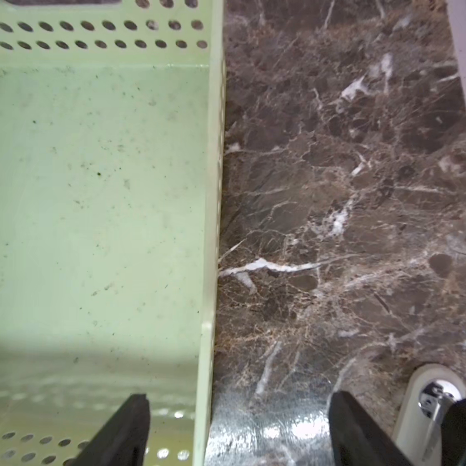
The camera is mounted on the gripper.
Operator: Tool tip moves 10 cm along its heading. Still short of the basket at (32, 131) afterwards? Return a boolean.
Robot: True
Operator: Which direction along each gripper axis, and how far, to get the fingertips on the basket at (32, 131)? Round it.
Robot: Left 17 cm, up 7 cm and forward 18 cm.
